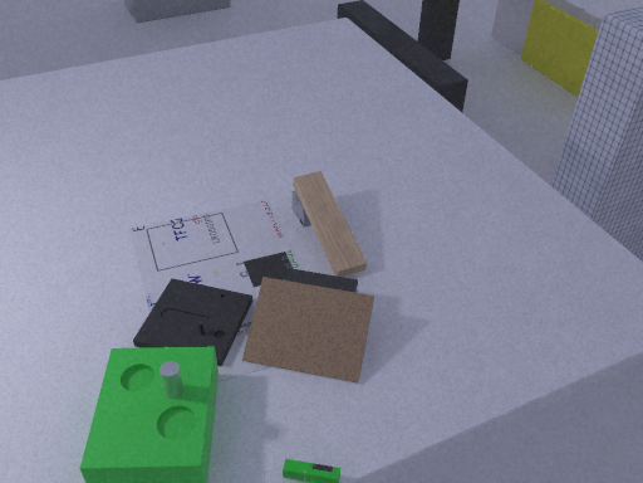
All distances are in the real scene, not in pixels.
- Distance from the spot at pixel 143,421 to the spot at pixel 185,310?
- 0.21 m
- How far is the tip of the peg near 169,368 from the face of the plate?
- 0.04 m
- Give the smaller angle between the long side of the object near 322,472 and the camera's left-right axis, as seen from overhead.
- 10 degrees
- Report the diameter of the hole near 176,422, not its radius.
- 0.04 m
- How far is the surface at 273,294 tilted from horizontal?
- 27 degrees
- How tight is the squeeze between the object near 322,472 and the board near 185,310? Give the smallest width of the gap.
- 0.17 m
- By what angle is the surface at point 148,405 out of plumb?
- 90 degrees
